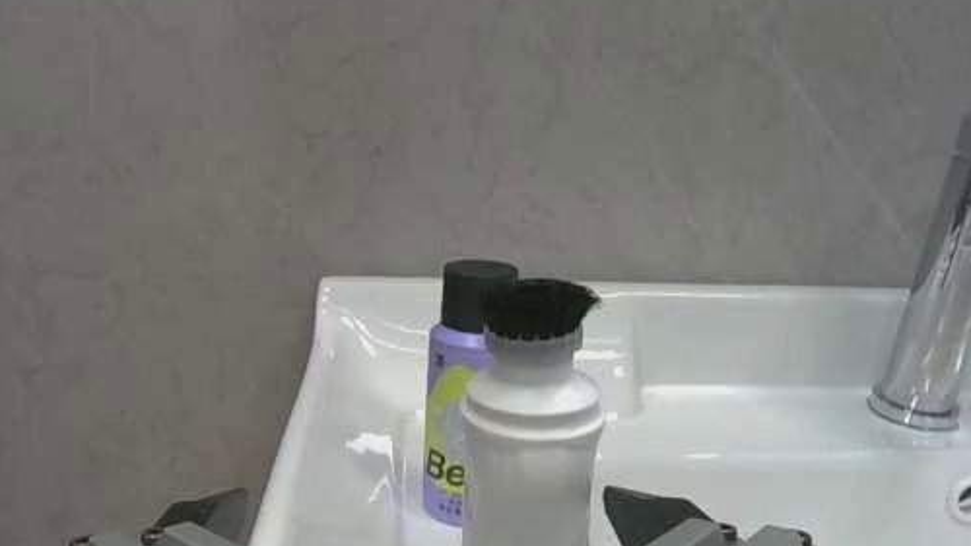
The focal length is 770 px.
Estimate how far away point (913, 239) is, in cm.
53.2
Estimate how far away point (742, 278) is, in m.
0.541
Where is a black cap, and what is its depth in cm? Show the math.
Location: (536, 307)
Opposite edges: (484, 308), (589, 308)
Apparent size = 589 - 484 = 105 px
Real size: about 2.8 cm
Distance = focal length * real size / apparent size = 770 * 2.8 / 105 = 20.5 cm
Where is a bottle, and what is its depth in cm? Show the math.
Location: (533, 414)
Opposite edges: (465, 423), (602, 423)
Apparent size = 602 - 465 = 137 px
Real size: about 3.8 cm
Distance = focal length * real size / apparent size = 770 * 3.8 / 137 = 21.4 cm
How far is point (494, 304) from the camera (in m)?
0.212
